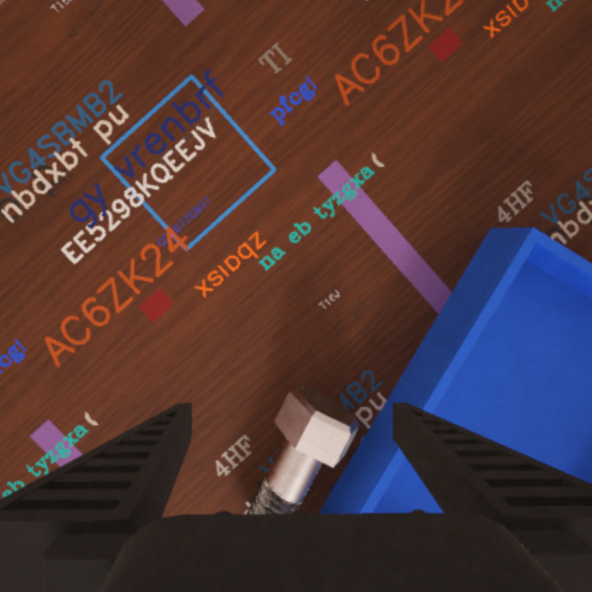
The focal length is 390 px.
### From the camera, how far is the bolt, in cm? Number only.
16.2

### How much left-right adjustment before the fingers are lined up with the bolt, in cm? Number only. Count right as positive.
+1.1

### In the left-right direction, how far is the tray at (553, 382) from the fingers, in cm? Number only. Use signs: + is right.
+13.3

### Up or down in the image to point at the bolt?
down

### Ignoring left-right and up-down, how far ahead of the fingers along the approach axis is the tray, in cm? Number only.
5.6

